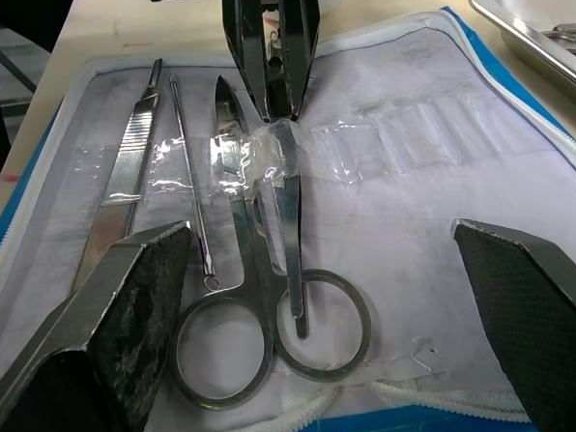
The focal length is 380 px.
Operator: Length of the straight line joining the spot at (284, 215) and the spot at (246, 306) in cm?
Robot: A straight line from the spot at (284, 215) to the spot at (246, 306) would be 2.8 centimeters long.
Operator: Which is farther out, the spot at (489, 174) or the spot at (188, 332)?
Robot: Of the two, the spot at (489, 174) and the spot at (188, 332), the farther is the spot at (489, 174).
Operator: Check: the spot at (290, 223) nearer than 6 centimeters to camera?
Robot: No.
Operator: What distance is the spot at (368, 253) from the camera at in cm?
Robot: Looking through the camera, the spot at (368, 253) is about 10.1 centimeters away.
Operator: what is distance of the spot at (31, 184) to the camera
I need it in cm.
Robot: From the lens, the spot at (31, 184) is about 11.4 centimeters away.
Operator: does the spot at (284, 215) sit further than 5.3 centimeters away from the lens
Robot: Yes.
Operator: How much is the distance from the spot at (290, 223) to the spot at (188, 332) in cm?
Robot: The spot at (188, 332) lies at a distance from the spot at (290, 223) of about 3.8 centimeters.
